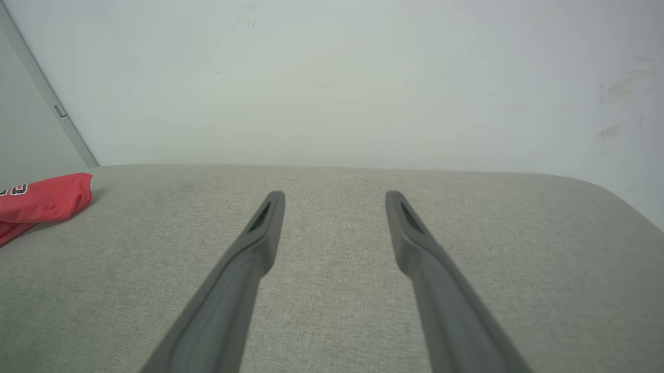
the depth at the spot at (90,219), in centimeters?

Roughly 37.5 cm

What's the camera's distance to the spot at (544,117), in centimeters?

Roughly 51.7 cm

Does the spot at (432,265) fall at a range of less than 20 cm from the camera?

Yes

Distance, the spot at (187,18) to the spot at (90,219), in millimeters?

Roughly 449 mm

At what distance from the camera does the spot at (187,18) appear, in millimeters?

Roughly 536 mm

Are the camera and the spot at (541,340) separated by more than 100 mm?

Yes

